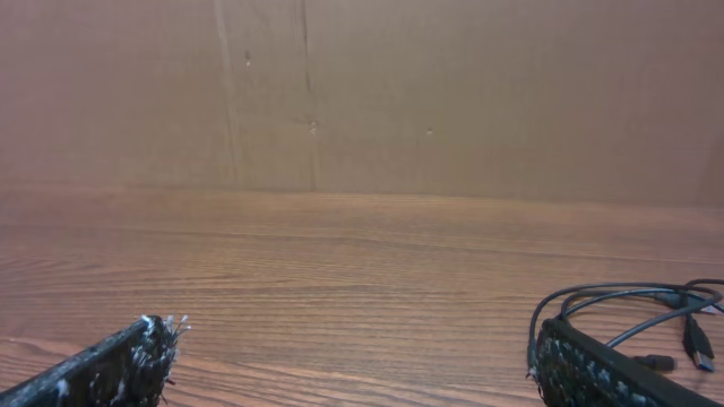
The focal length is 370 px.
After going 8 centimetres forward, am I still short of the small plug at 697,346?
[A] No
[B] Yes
B
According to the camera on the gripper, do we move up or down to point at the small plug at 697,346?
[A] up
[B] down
B
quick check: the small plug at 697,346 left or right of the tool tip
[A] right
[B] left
A
